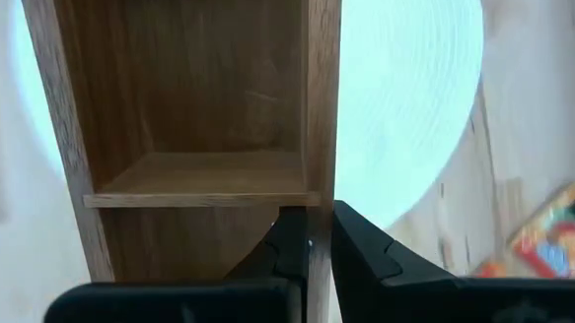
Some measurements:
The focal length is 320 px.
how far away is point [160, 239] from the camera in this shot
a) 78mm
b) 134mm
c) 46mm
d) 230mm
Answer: b) 134mm
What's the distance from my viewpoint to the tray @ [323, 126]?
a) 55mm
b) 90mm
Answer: b) 90mm
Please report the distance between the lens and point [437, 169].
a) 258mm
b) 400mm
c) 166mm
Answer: a) 258mm
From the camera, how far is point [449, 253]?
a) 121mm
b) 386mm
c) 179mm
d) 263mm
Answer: d) 263mm
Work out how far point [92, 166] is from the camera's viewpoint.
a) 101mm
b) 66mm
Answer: a) 101mm
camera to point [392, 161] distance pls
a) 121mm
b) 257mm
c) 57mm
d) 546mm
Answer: b) 257mm
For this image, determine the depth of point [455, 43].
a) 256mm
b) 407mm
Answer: a) 256mm
